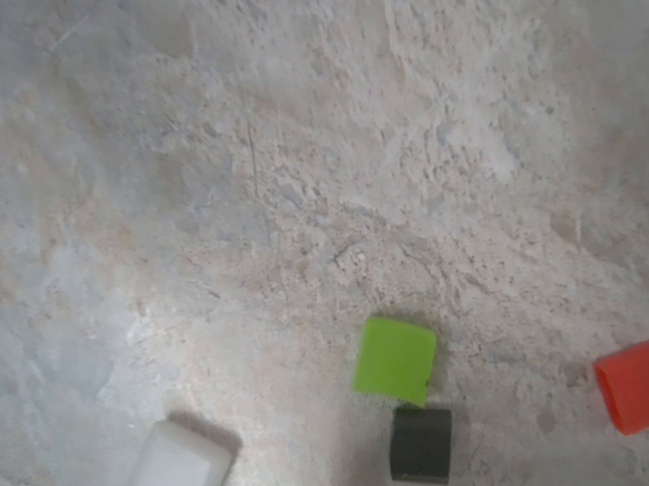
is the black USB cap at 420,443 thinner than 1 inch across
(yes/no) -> yes
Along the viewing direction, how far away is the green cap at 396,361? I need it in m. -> 0.104 meters
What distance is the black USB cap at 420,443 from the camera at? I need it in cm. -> 10.5 centimeters
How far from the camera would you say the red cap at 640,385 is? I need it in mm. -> 105 millimeters
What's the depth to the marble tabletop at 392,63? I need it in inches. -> 4.4 inches
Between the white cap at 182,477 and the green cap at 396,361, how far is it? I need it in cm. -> 6.4 centimeters
